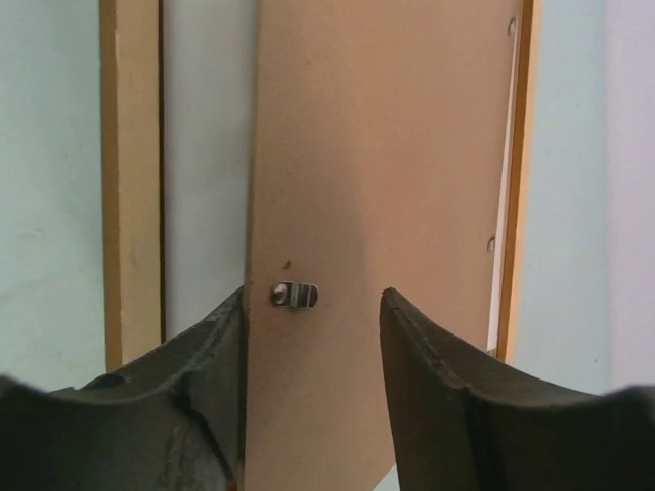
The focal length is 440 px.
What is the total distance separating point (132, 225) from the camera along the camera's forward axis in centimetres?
17.3

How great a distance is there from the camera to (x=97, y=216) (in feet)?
0.555

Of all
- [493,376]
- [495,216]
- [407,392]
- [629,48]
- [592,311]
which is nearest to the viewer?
[493,376]

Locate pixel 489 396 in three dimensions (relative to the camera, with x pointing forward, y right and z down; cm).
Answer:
(6.2, 2.3, 2.1)

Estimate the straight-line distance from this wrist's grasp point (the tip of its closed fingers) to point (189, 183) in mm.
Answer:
82

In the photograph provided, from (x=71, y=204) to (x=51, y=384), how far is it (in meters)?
0.069

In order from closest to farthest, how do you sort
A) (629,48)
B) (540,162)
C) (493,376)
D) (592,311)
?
(493,376)
(540,162)
(629,48)
(592,311)

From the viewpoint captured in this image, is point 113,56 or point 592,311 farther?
point 592,311

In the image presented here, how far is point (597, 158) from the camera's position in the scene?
0.551m

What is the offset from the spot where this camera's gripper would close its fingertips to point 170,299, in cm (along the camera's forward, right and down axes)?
(4.1, -6.5, 0.6)

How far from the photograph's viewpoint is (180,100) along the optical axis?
0.183m

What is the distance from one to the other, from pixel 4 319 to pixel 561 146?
1.634 feet

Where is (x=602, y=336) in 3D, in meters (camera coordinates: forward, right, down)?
(0.646, 0.403, 0.133)

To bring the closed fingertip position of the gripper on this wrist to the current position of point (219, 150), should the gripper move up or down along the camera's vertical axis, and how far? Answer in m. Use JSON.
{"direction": "up", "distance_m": 0.059}

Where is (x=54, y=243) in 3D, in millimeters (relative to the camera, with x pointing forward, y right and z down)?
(160, -101, -1)

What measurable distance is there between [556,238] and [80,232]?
18.56 inches

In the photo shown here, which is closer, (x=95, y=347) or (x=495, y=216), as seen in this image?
(x=95, y=347)

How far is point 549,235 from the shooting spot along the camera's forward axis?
47.1 centimetres

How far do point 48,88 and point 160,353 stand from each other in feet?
0.393

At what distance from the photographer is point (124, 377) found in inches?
2.96

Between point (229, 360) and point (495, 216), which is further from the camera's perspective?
point (495, 216)

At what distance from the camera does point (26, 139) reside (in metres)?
0.151

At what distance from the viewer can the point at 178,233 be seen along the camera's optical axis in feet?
0.619

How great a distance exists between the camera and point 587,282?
1.880 ft

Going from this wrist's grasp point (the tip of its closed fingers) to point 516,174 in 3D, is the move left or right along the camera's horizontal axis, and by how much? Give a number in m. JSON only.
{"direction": "right", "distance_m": 0.163}

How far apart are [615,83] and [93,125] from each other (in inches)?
23.21

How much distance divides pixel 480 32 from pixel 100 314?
0.303 m
